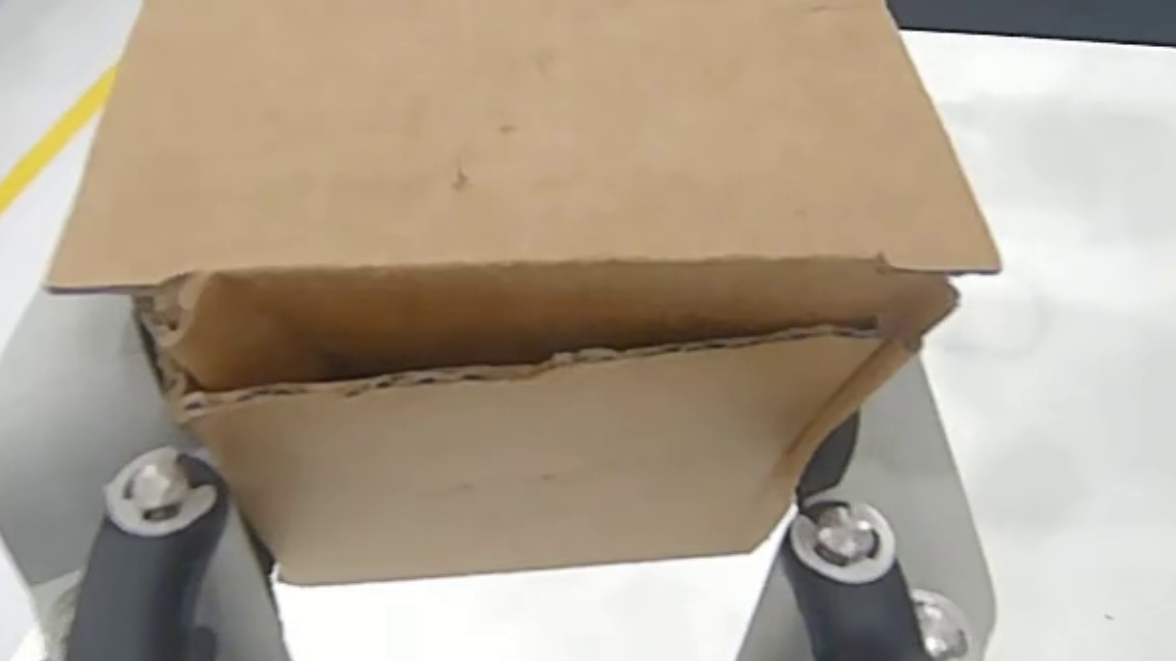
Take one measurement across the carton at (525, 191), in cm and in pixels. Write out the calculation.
True size ≈ 8.3 cm
Edge pixels: (77, 198), (970, 185)
Size in pixels = √((970 − 77)² + (198 − 185)²) = 893 px
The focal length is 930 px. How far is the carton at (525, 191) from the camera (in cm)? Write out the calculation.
Depth = focal length × true size / size in pixels = 930 × 8.3 / 893 = 8.6 cm
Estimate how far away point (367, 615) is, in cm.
50.2
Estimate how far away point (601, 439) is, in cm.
10.1
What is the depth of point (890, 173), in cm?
8.6
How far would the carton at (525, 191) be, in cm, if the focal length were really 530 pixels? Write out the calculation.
Depth = focal length × true size / size in pixels = 530 × 8.3 / 893 = 4.9 cm
